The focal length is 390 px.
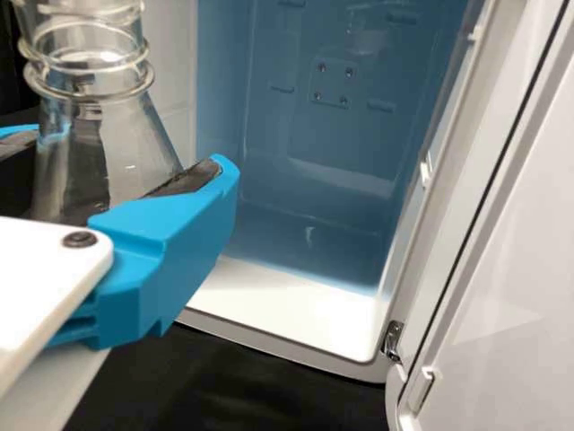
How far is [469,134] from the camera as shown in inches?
8.72

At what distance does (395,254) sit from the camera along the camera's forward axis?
33.9 centimetres

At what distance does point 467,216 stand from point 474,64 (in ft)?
0.267

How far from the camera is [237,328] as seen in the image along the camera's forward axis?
346 millimetres

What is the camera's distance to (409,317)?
0.281 metres

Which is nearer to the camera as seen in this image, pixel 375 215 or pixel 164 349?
pixel 164 349

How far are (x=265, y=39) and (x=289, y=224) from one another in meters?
0.213

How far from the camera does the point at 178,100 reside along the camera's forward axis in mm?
326

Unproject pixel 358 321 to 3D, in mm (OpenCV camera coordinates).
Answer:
(69, 96, 359)

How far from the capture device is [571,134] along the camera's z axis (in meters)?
0.159

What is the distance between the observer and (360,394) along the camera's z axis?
323 mm

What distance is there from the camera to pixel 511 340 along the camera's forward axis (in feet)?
0.602

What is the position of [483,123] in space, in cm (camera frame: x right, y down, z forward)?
(10.8, -5.0, 21.3)

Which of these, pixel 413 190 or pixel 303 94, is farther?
pixel 303 94

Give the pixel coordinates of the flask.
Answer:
(90,126)

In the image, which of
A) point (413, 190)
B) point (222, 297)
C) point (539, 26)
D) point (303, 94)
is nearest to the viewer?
point (539, 26)

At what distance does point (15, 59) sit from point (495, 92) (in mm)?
1190

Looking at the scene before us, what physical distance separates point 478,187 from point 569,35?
7.8 centimetres
